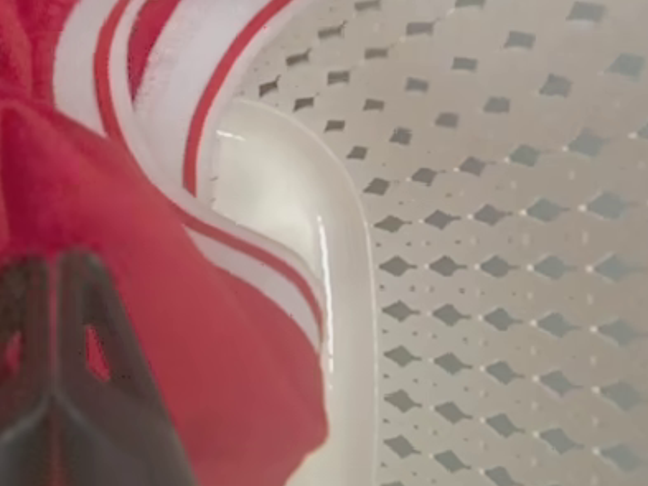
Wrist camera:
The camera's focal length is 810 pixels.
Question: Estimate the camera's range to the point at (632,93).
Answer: 0.18 m

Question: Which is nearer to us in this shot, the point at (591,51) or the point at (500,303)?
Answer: The point at (591,51)

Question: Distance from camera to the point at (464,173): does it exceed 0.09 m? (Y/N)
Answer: Y

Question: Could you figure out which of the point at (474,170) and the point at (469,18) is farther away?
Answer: The point at (474,170)

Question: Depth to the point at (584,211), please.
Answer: 0.20 m

